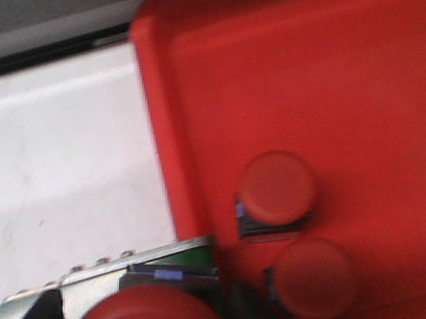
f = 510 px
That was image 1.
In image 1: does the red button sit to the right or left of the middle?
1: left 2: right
2
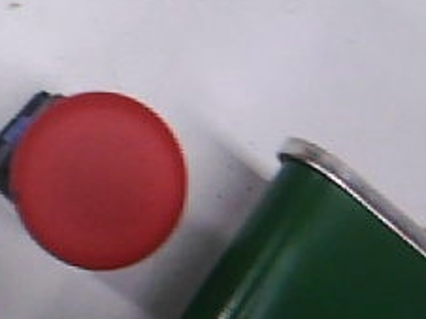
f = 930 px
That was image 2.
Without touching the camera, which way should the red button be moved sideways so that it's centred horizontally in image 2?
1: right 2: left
1
